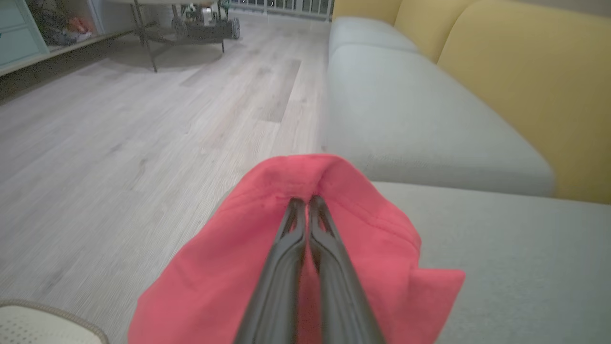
> Depth of the floor seen at 119,143 from the viewer in m? Roughly is fine.
Approx. 1.0 m
> Which is the more faraway one, pixel 323,49 or pixel 181,149?
Pixel 323,49
> I need to know which of pixel 88,17 and pixel 180,134 is farther from the camera.
Pixel 88,17
> Please estimate how far pixel 172,55 lies from the floor seen at 119,143. (in m) Roughly is fine.
Approx. 1.3 m
> Under 0.8 m from the camera, pixel 274,75?
No
> Camera distance of pixel 172,55 in m? Roughly is fine.
Approx. 1.9 m
